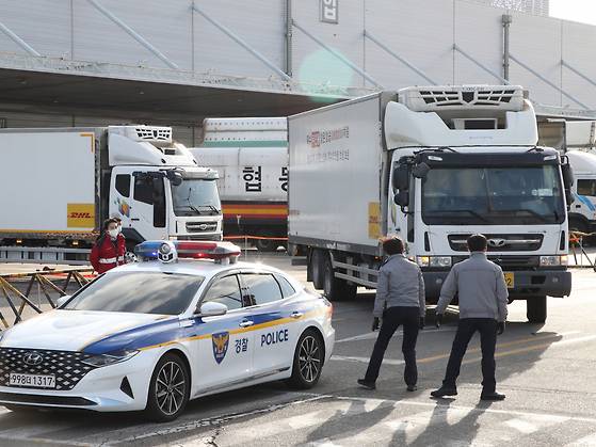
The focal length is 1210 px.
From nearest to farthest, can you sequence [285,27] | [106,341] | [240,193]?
1. [106,341]
2. [240,193]
3. [285,27]

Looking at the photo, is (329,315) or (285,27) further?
(285,27)

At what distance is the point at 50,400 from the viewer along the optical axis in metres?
10.1

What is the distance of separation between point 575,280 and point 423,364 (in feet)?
53.9

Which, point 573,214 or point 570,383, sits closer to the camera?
point 570,383

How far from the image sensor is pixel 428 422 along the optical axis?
1063 centimetres

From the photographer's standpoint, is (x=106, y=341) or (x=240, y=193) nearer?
(x=106, y=341)

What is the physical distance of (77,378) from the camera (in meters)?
10.0

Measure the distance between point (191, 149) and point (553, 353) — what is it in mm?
26881

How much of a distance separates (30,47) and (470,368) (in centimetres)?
2829

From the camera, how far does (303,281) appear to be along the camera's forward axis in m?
29.6

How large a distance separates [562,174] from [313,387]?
7.51 meters

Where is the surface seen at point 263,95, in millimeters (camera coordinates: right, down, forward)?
(-1311, -4916, 46486)

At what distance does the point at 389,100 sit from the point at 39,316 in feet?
31.9

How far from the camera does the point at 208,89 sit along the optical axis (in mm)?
43304

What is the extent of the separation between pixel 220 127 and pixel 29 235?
547 inches

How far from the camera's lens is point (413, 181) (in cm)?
1862

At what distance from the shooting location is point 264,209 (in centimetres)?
4102

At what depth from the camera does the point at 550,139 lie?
2371 centimetres

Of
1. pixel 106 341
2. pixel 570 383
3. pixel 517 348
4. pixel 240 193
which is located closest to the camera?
pixel 106 341

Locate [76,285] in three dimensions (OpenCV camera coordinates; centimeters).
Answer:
(-439, 122, 2390)

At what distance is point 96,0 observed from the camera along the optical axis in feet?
149

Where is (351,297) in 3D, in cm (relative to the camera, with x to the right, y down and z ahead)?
(104, 143, 2358)
